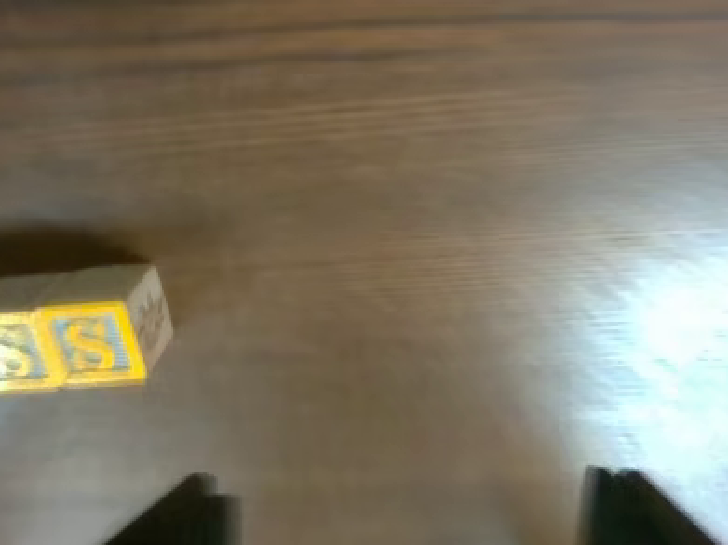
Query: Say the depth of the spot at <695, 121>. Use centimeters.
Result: Around 18.6 centimeters.
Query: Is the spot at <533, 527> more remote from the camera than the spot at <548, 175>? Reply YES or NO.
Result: YES
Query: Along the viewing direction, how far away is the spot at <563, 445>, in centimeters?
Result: 24.2 centimeters or so.
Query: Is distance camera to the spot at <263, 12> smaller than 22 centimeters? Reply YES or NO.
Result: YES
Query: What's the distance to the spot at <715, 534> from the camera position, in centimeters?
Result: Roughly 26.1 centimeters.
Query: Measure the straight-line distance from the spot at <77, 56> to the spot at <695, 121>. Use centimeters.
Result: ~19.0 centimeters
